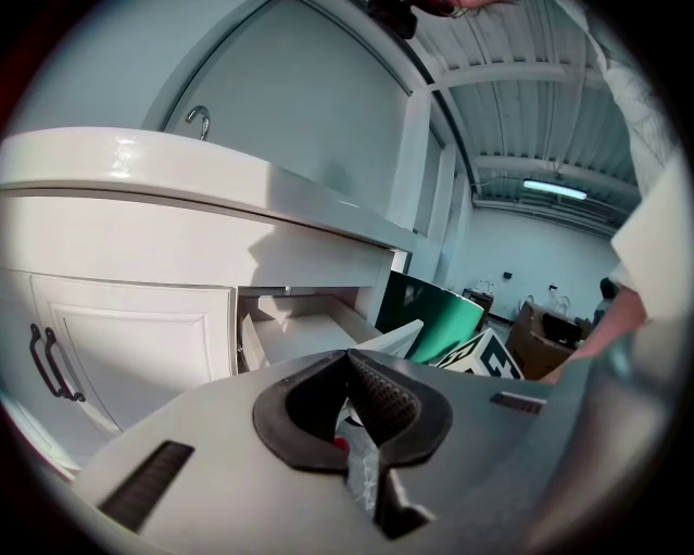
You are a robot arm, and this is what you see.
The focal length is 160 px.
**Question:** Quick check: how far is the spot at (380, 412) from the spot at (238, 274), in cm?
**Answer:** 19.3 centimeters

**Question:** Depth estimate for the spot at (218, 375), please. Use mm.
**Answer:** 177 millimeters

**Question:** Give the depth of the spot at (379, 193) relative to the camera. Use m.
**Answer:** 1.141 meters

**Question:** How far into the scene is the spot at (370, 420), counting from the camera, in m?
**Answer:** 0.079 meters

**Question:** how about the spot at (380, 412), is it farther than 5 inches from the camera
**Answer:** No

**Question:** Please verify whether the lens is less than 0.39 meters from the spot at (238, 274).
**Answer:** Yes

